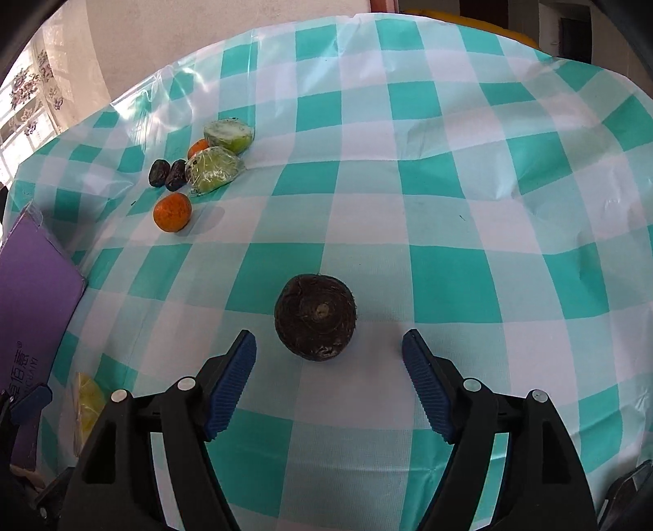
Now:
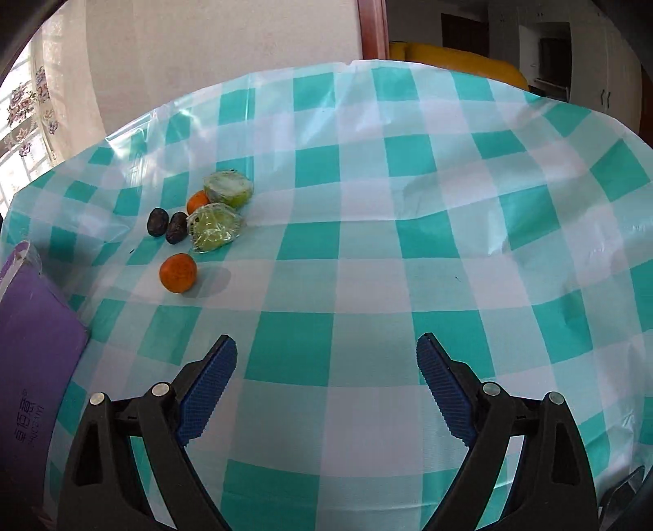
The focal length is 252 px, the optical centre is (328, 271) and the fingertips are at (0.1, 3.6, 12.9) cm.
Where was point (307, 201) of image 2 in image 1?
[308, 143]
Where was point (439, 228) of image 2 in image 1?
[443, 169]
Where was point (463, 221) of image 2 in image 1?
[469, 163]
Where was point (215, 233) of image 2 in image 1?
[212, 174]
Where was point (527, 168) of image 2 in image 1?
[536, 115]
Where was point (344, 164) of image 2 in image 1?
[346, 108]
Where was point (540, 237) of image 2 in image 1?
[552, 182]
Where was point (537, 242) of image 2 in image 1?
[548, 187]
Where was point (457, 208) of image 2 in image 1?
[463, 149]
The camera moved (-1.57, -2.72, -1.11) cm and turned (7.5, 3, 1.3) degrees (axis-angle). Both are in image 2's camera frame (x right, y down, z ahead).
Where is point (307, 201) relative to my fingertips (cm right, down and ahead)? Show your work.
Match in image 1: (308, 143)
Lens distortion: too large to triangulate
Depth ≈ 28.5 cm
Right of the camera ≈ -2.4 cm
Down from the camera ≈ -8.2 cm
Offset = (right, down, depth) - fingertips = (-2.4, -8.2, 28.5) - (0.1, 3.6, 12.9) = (-2.5, -11.8, 15.6) cm
Would the fingertips close on that exact spot? no
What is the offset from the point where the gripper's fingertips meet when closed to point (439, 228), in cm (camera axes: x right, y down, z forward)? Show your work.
Match in image 1: (443, 169)
Lens distortion: too large to triangulate
Depth ≈ 23.2 cm
Right of the camera ≈ 11.1 cm
Down from the camera ≈ -4.3 cm
Offset = (right, down, depth) - fingertips = (11.1, -4.3, 23.2) - (0.1, 3.6, 12.9) = (11.0, -7.9, 10.3) cm
Would the fingertips close on that exact spot? no
